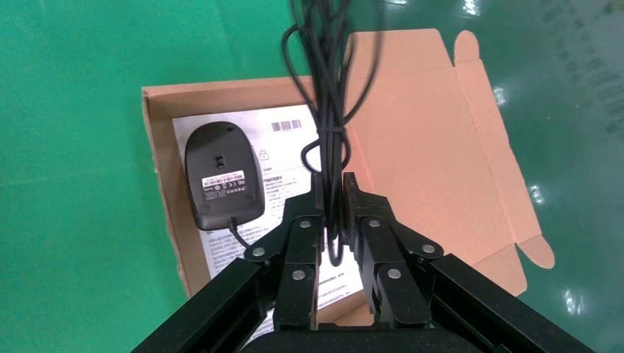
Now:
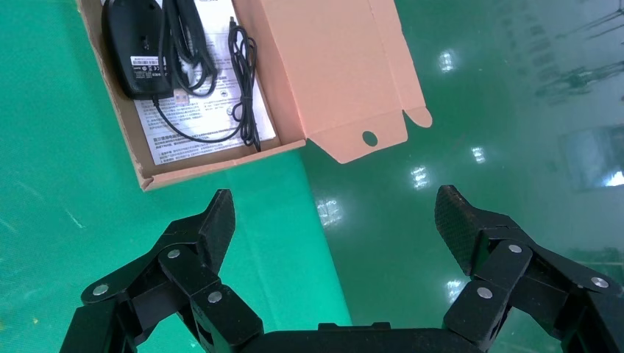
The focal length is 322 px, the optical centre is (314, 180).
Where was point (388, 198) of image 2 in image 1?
hidden
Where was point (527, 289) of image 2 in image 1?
on the gripper
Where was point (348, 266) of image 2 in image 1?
out of view
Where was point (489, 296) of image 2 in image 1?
on the gripper
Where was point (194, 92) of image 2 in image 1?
hidden
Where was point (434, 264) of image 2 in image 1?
out of view
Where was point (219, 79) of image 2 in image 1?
hidden
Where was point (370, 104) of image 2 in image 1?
[479, 244]
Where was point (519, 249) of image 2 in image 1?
on the gripper
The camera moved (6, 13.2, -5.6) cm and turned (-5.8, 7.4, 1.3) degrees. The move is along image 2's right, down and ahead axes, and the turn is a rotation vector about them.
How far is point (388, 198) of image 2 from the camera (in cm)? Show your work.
Match in image 1: hidden, so can't triangulate
Depth: about 53.5 cm
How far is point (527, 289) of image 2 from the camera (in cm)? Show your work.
Match in image 1: it moves with the camera, so can't triangulate
Depth: about 9.6 cm
